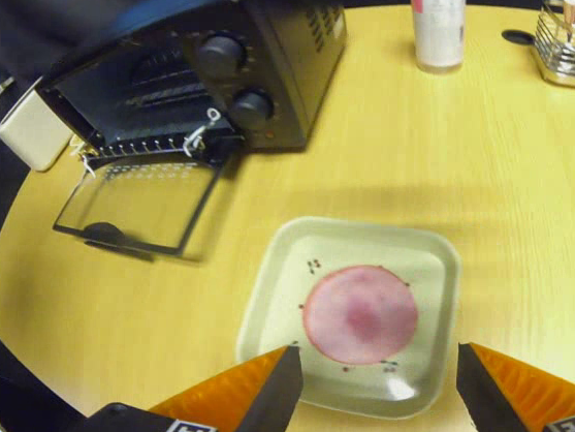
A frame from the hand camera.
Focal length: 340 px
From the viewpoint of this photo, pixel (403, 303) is 227 millimeters away.
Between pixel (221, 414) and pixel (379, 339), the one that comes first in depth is pixel (221, 414).
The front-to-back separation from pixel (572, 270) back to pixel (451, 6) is 76 millimeters.
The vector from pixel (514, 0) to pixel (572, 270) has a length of 701 millimeters.
